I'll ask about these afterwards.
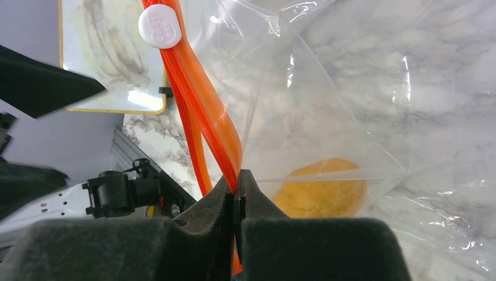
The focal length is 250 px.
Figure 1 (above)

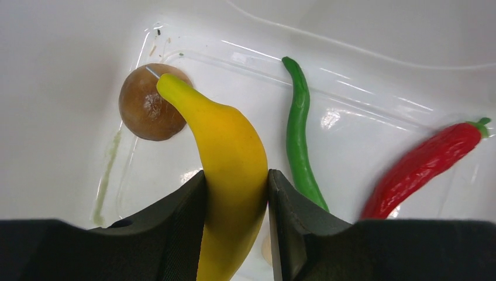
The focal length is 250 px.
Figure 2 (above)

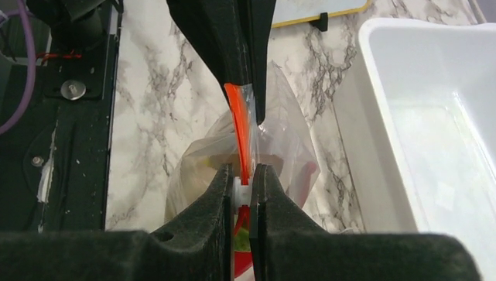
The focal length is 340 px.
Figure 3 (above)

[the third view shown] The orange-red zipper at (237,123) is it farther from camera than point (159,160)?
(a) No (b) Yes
(a) No
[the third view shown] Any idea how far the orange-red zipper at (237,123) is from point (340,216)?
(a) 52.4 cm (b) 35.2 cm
(b) 35.2 cm
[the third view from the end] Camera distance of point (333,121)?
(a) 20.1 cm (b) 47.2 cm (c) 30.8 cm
(c) 30.8 cm
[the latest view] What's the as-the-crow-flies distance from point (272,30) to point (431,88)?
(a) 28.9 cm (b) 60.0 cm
(a) 28.9 cm
